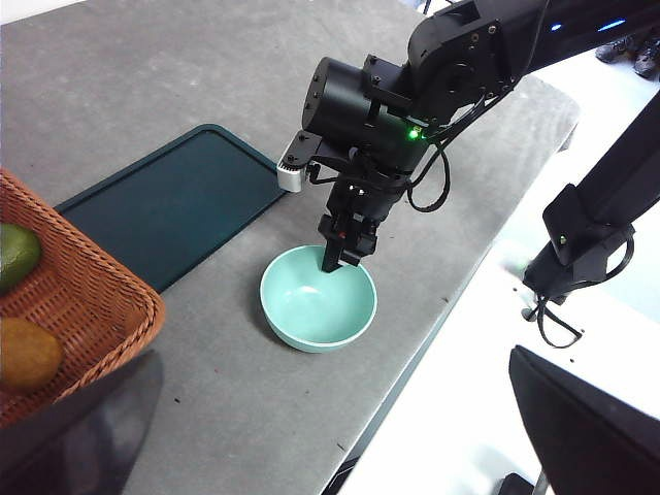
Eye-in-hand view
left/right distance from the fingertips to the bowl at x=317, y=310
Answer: Left by 1.0 in.
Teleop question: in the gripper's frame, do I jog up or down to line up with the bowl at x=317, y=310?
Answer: Down.
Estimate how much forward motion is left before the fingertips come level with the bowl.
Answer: 14.1 in.
